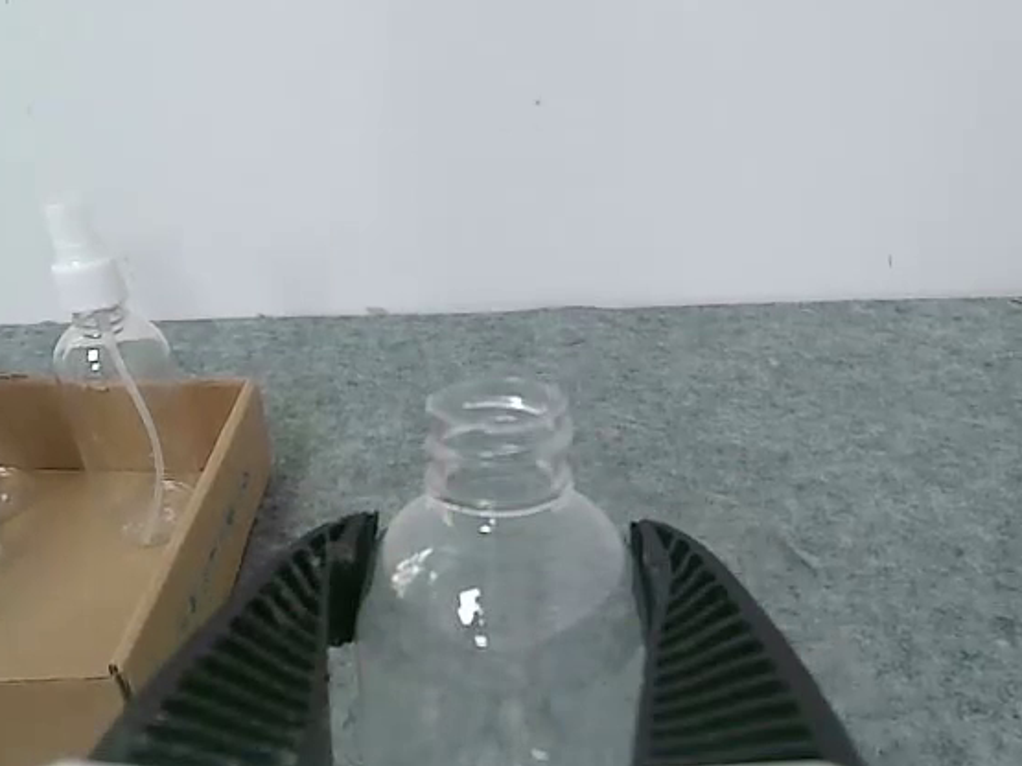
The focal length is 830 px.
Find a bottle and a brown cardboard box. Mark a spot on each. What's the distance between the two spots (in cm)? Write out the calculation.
Bottle: pixel (499, 639), depth ≈ 10.9 cm
Brown cardboard box: pixel (83, 612), depth ≈ 32.2 cm
Difference in the image plane ≈ 17.7 cm
Depth difference = 32.2 − 10.9 = 21.3 cm
Total distance = √(difference in the image plane² + depth difference²) = √(17.7² + 21.3²) = 27.7 cm
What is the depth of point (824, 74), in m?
0.45
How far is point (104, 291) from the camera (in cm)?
29.9
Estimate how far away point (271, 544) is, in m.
0.35
